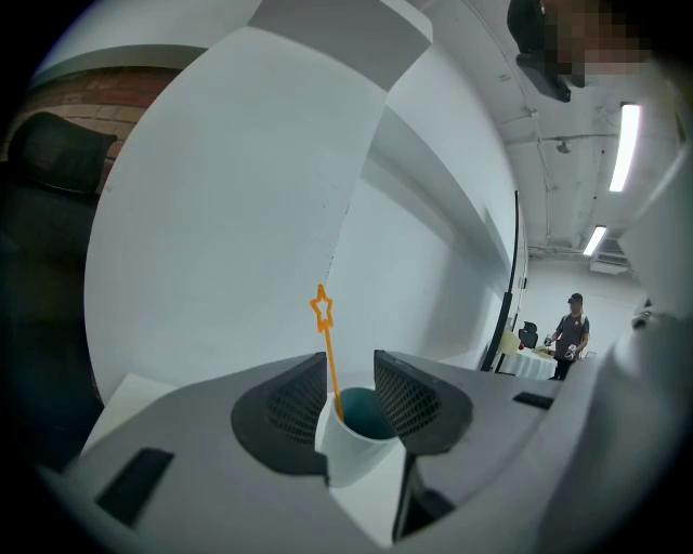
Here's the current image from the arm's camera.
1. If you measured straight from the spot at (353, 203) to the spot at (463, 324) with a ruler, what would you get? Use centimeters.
Measured point to point, the spot at (353, 203) and the spot at (463, 324) are 120.7 cm apart.
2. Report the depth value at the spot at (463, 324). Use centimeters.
From the viewpoint of this photo, the spot at (463, 324) is 107.1 cm away.
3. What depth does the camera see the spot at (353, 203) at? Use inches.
The z-distance from the camera to the spot at (353, 203) is 18.8 in.
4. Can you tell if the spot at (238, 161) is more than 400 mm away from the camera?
no
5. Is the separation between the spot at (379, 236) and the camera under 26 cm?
no
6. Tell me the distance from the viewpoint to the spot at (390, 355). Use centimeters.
In this image, the depth of the spot at (390, 355) is roughly 9.0 cm.
